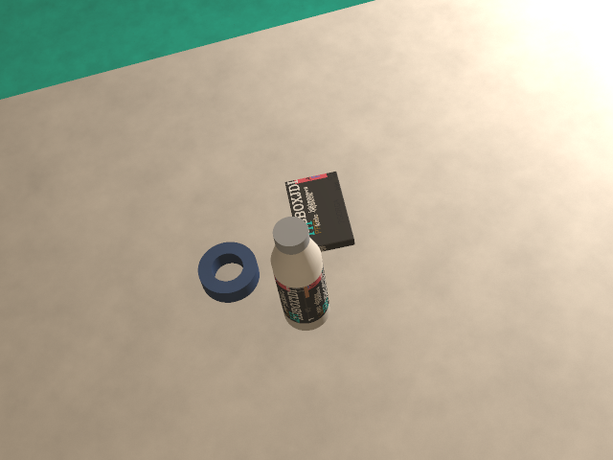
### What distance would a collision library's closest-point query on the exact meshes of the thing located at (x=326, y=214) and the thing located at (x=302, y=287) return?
3.9 centimetres

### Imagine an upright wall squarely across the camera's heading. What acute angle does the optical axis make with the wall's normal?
56 deg

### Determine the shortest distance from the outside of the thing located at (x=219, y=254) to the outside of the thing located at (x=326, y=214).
4.4 centimetres

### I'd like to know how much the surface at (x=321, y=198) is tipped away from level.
0 deg

